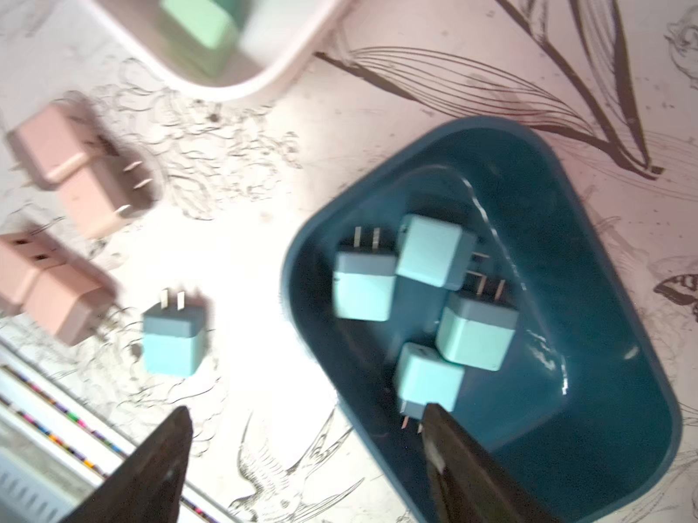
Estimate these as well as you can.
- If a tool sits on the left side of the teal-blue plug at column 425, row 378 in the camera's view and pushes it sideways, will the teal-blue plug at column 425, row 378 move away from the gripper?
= yes
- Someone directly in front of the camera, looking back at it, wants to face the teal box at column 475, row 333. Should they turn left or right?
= left
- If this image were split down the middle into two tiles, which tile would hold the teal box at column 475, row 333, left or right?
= right
